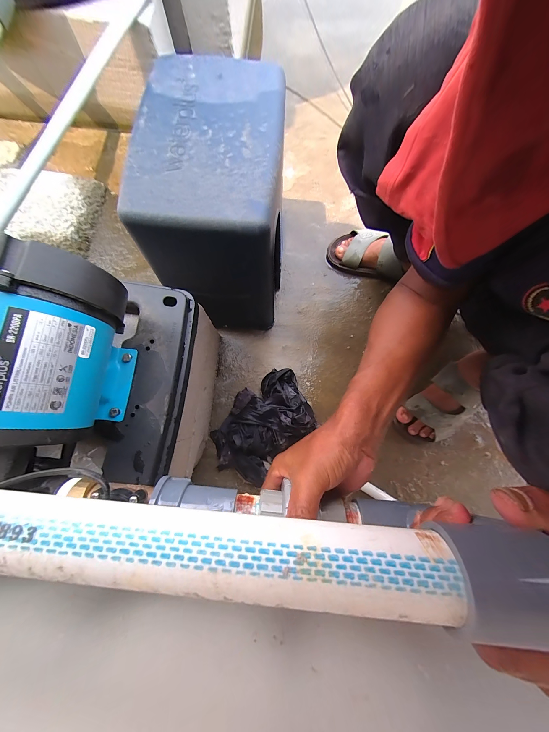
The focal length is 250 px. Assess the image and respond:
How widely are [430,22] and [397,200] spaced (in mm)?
114

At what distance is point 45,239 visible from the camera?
55.4cm

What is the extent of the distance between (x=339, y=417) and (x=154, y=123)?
425 millimetres

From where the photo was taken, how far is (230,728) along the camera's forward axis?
15.9cm

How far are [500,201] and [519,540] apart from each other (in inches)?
7.54

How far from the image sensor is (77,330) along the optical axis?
0.720 ft

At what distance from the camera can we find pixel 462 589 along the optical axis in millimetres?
94

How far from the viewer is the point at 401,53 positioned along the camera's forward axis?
199mm

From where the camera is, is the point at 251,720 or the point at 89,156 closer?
the point at 251,720

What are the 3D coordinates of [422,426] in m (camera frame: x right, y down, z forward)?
(0.295, 0.121, 0.495)

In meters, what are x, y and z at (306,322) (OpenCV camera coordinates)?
(0.073, -0.099, 0.562)

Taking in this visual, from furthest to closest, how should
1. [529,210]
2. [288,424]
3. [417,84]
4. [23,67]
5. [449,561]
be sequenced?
[23,67] > [288,424] > [417,84] > [529,210] > [449,561]

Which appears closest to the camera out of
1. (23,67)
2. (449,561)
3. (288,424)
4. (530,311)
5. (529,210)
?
(449,561)

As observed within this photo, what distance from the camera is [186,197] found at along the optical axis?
294mm

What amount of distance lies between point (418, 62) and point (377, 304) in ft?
1.380

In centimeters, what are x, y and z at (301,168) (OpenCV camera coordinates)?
(7.0, -51.5, 64.8)

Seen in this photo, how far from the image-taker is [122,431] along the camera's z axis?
11.63 inches

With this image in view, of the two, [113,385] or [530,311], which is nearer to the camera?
[530,311]

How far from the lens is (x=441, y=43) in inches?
7.29

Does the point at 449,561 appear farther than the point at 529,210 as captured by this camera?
No

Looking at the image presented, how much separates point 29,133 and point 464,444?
1.295 m

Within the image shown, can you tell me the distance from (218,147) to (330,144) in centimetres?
53.0

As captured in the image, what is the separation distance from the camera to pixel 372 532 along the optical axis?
0.110 m
